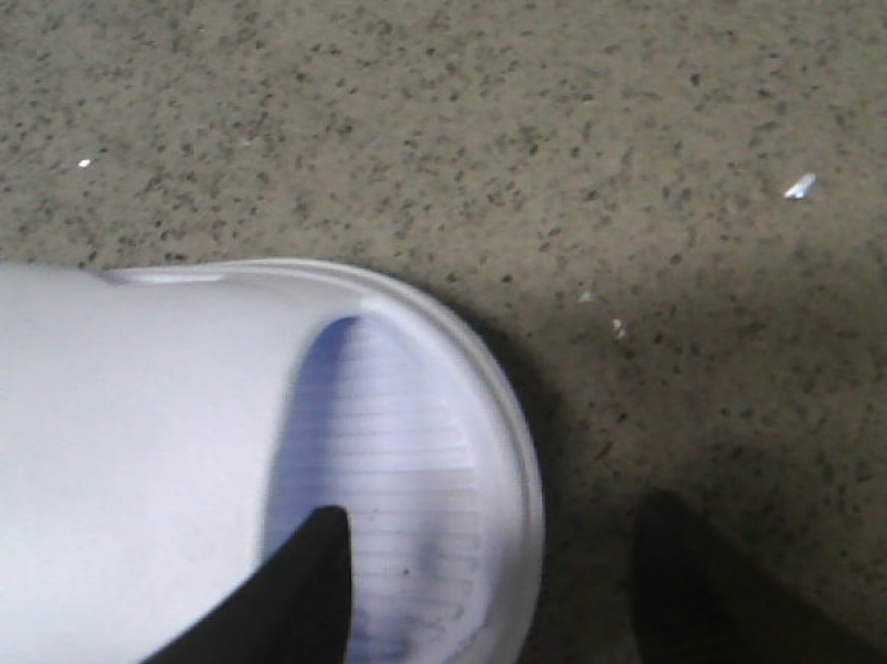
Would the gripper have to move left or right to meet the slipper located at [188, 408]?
Left
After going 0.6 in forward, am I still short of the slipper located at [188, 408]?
Yes
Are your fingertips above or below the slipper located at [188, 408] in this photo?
Below
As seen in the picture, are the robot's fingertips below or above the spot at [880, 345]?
Below
